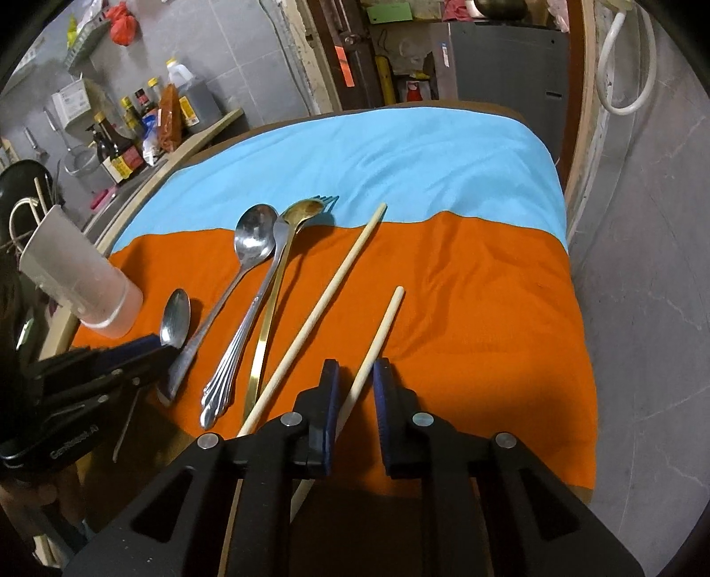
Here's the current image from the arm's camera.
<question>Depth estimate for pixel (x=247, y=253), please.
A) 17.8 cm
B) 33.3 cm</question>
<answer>A</answer>
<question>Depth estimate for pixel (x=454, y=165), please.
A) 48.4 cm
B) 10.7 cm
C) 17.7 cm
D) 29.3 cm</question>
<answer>C</answer>
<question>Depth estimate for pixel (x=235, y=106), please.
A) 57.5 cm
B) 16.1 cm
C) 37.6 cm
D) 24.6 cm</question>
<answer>A</answer>
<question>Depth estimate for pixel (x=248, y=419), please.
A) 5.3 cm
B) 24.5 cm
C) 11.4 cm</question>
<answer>C</answer>
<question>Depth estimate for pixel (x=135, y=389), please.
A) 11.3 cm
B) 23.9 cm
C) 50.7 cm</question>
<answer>A</answer>
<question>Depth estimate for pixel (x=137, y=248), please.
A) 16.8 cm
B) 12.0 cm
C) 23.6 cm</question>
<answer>C</answer>
